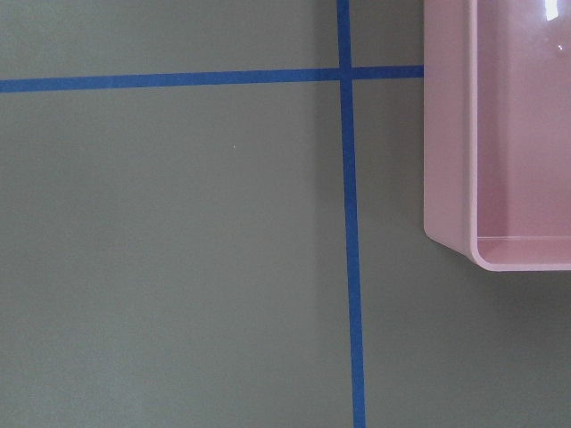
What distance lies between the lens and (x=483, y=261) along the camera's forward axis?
0.770 ft

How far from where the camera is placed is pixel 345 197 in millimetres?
335

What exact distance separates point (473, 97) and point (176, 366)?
28.9 cm

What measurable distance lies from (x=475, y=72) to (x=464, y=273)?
6.70 inches

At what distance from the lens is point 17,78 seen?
32.6cm

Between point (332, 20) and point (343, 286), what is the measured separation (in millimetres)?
214

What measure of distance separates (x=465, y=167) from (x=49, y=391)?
1.158ft

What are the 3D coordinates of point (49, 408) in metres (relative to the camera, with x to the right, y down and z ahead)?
(-0.191, 0.155, 0.333)

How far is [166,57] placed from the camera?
0.329 meters

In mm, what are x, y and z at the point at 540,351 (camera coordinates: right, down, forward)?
(211, 112, 343)

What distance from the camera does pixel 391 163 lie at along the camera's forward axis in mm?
336

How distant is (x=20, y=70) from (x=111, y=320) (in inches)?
8.28

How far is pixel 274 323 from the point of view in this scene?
13.25 inches

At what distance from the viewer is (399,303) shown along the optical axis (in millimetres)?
339

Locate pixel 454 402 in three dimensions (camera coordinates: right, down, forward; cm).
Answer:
(13.9, 15.4, 34.2)

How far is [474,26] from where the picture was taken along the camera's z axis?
0.766 feet

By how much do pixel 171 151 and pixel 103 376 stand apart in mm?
190

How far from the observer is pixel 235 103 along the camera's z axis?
0.331 metres
